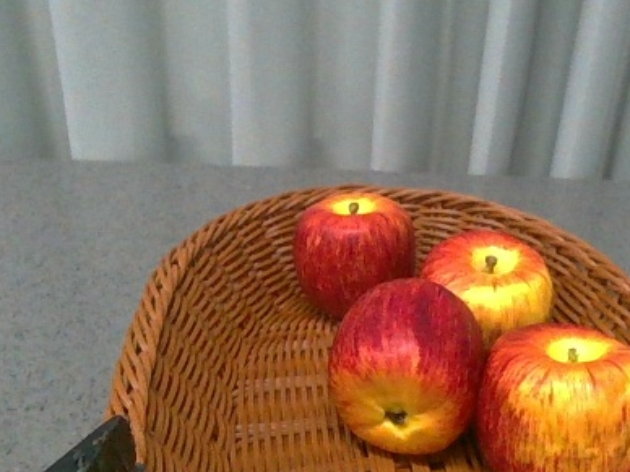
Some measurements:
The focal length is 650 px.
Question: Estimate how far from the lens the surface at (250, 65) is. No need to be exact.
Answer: Approx. 62 centimetres

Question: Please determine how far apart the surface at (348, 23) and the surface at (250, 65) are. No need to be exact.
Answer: Approx. 10 centimetres

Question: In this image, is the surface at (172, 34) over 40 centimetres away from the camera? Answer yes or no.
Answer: Yes

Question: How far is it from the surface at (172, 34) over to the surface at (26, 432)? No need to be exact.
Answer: Approx. 45 centimetres

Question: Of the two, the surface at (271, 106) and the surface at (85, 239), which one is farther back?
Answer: The surface at (271, 106)

